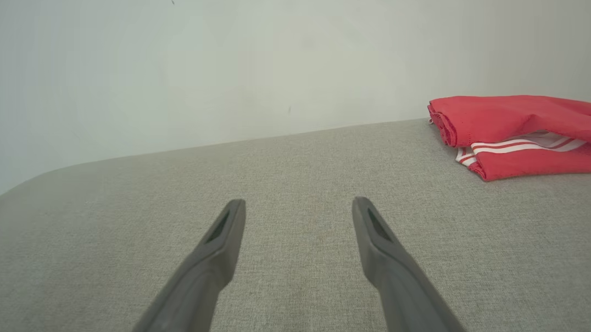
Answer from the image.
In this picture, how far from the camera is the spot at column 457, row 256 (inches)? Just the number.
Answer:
7.1
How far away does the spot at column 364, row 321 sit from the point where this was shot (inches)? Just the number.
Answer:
6.2
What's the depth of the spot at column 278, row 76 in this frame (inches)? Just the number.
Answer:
23.7
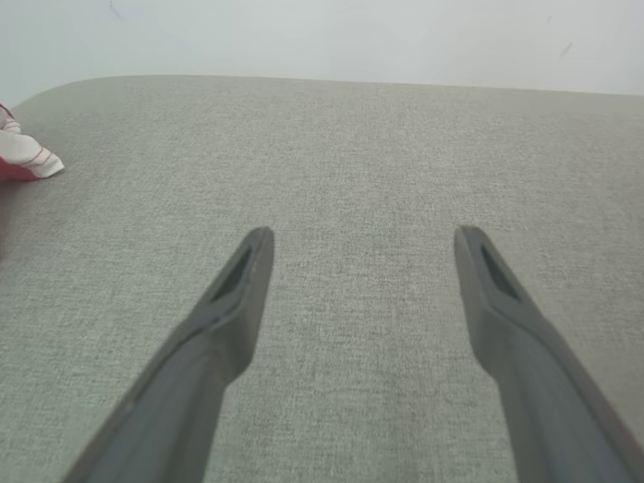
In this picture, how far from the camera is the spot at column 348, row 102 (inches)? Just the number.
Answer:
15.0
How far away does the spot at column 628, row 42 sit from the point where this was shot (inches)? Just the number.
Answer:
20.8
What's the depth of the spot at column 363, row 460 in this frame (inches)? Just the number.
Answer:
6.4
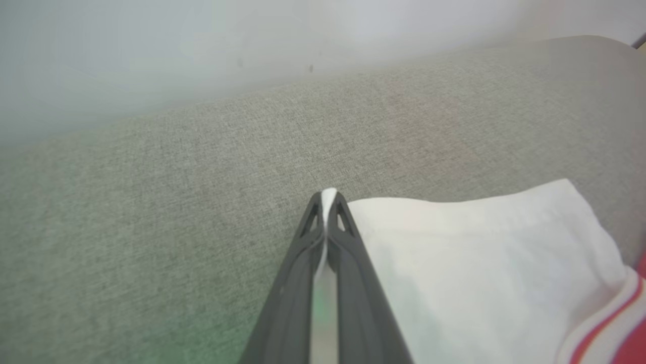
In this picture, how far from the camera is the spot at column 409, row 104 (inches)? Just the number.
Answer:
7.3
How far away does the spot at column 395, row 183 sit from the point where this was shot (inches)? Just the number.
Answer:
5.5
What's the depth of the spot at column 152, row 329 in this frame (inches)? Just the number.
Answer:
3.3
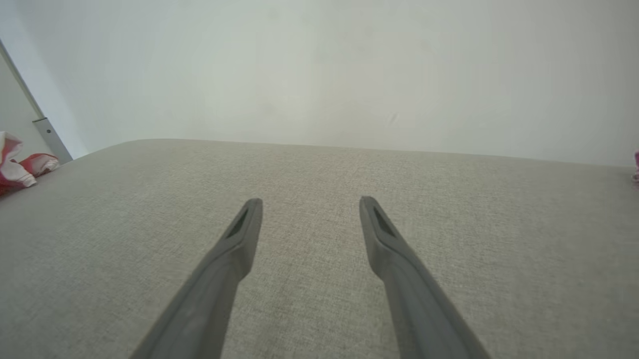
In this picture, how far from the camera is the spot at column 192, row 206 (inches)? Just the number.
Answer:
8.5
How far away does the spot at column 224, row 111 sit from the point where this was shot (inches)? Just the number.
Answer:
23.1
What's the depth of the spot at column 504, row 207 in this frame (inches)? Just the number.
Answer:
7.4
